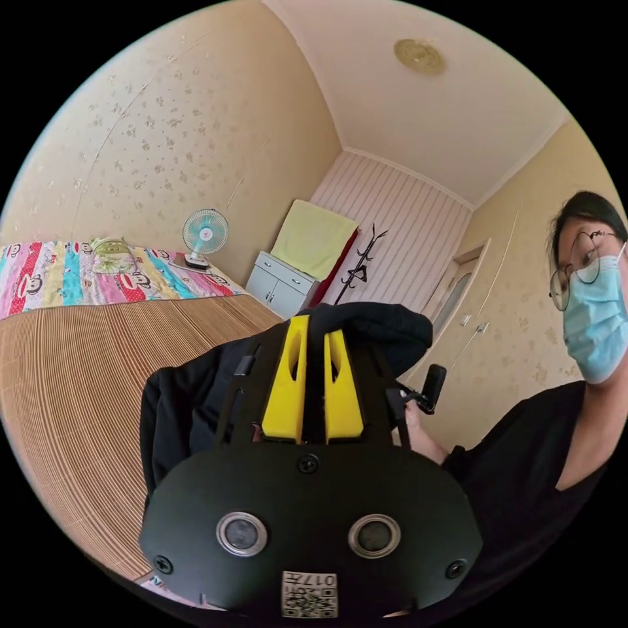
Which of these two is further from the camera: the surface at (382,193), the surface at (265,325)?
The surface at (382,193)
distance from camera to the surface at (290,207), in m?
2.53 m
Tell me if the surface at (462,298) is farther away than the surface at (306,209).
No
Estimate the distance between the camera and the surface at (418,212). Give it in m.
2.44 m
